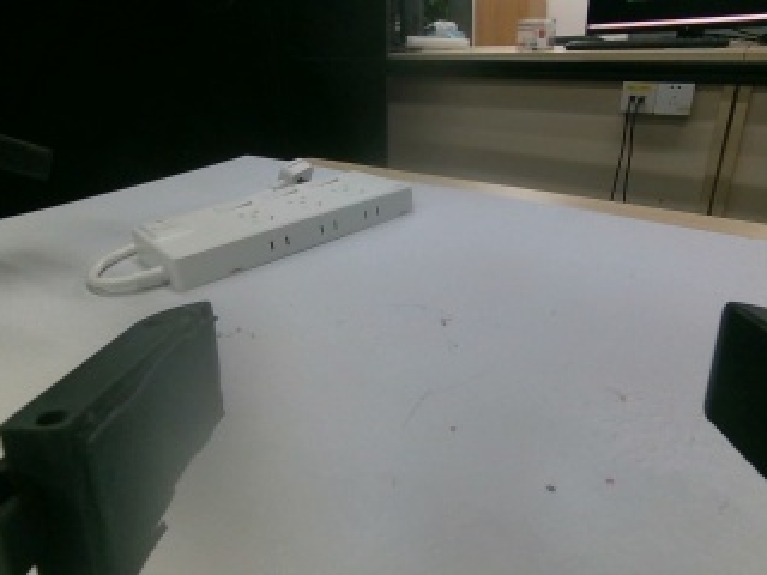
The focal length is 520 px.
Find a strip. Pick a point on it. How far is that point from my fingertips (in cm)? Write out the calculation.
Where the fingertips would meet: at (455, 317), depth ≈ 11.2 cm
Strip: at (267, 221), depth ≈ 38.5 cm
Ahead = object depth - fingertip depth = 38.5 - 11.2 = 27.3 cm
Right of the fingertips ≈ -11.7 cm
Down from the fingertips ≈ -5.5 cm
Straight-line distance = √(ahead² + right² + down²) = √(27.3² + (-11.7)² + (-5.5)²) = 30.2 cm
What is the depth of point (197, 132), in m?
1.066
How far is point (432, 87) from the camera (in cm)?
174.4
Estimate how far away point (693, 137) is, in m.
1.361
